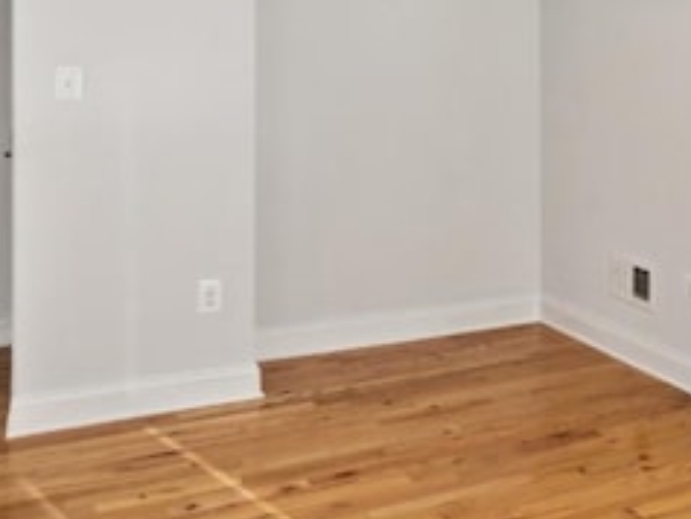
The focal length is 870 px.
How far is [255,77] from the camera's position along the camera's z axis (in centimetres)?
371

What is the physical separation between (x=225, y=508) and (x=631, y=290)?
2.05 meters

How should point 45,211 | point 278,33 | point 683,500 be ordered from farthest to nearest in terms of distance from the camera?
1. point 278,33
2. point 45,211
3. point 683,500

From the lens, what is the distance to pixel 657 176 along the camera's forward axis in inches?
143

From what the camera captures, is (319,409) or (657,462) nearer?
(657,462)

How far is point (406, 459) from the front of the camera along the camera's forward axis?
308cm

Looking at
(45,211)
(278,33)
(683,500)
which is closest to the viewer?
(683,500)

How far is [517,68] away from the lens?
4370 mm

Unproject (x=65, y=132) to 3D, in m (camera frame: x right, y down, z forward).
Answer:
(-1.01, -0.48, 3.33)

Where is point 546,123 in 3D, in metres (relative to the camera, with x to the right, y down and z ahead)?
(1.05, -0.70, 4.40)

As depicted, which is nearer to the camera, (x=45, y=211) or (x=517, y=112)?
(x=45, y=211)

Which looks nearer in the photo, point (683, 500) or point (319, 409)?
point (683, 500)

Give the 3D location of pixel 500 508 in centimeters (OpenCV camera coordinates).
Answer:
(47, 73, 271)

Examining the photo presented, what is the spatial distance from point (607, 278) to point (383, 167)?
1.19 metres

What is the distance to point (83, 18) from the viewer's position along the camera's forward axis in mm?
3274

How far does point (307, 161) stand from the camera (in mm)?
4115

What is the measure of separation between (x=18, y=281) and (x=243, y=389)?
94 cm

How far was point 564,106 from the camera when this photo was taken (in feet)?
13.9

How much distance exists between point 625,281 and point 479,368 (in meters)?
0.77

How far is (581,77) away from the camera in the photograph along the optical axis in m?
4.08

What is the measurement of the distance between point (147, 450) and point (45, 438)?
401 mm

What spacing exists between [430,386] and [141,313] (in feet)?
3.91

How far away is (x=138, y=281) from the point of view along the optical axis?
11.5 ft
